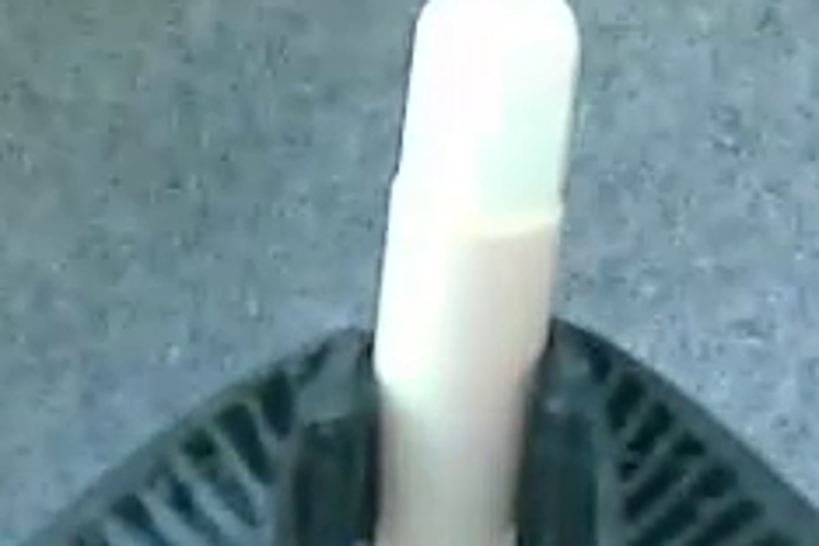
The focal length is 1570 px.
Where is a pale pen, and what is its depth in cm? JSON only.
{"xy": [474, 250], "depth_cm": 11.6}
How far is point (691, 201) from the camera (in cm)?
32.6
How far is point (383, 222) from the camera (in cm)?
36.2
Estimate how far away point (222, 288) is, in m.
0.383
